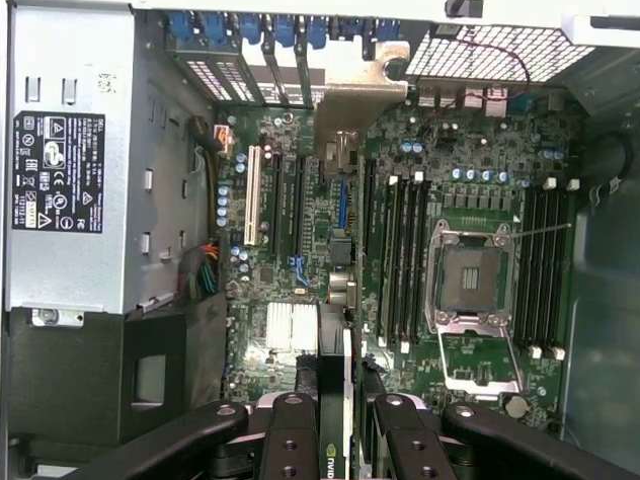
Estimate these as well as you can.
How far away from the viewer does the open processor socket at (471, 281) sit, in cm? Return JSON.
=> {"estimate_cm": 35.5}
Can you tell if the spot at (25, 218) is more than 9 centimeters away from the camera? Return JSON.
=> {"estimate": true}
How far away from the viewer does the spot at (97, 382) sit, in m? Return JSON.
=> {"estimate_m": 0.216}
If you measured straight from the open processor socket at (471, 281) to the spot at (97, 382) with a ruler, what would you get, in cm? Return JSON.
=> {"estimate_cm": 29.6}
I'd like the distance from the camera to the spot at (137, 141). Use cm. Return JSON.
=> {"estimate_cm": 22.3}
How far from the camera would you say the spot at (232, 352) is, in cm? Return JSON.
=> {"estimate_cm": 36.2}
